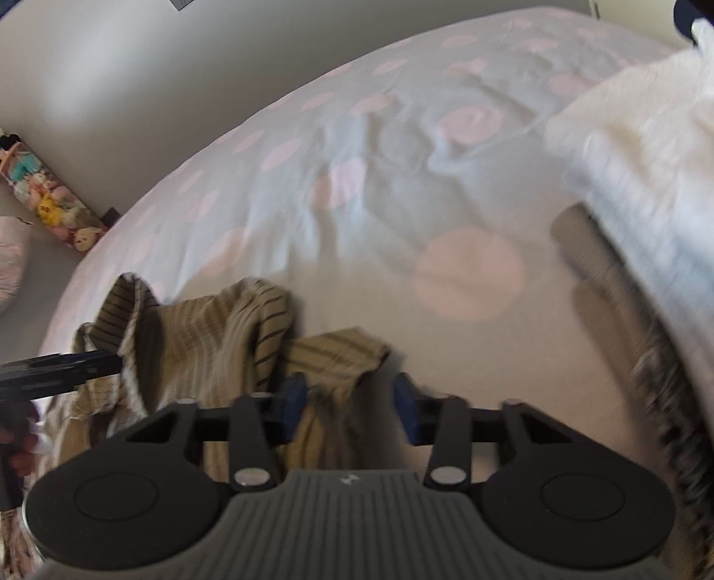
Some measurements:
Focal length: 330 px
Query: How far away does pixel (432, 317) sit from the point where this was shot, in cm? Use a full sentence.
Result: Pixel (432, 317) lies at roughly 19.4 centimeters from the camera.
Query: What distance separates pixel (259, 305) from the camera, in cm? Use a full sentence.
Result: The camera is separated from pixel (259, 305) by 21.6 centimeters.
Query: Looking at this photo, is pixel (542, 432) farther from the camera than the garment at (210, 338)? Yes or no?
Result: no
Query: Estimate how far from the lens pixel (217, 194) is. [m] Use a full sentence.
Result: The depth of pixel (217, 194) is 0.475 meters.
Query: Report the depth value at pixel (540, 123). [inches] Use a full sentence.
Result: Pixel (540, 123) lies at roughly 9.4 inches from the camera.
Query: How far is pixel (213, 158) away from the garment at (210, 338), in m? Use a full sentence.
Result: The real-world distance between pixel (213, 158) and the garment at (210, 338) is approximately 0.521 meters.
